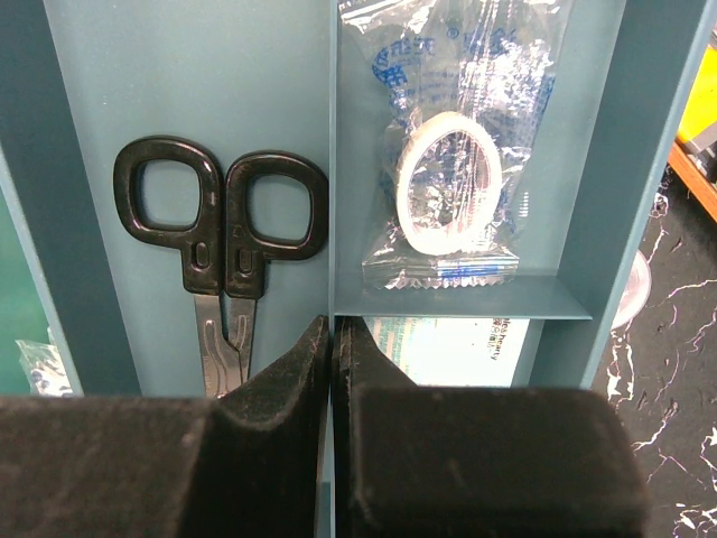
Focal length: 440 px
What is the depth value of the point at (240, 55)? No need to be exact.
0.12 m
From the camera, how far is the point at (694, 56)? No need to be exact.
0.11 m
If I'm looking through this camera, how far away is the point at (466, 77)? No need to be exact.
0.12 m
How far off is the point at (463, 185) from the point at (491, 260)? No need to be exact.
0.03 m
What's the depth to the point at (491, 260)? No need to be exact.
0.14 m
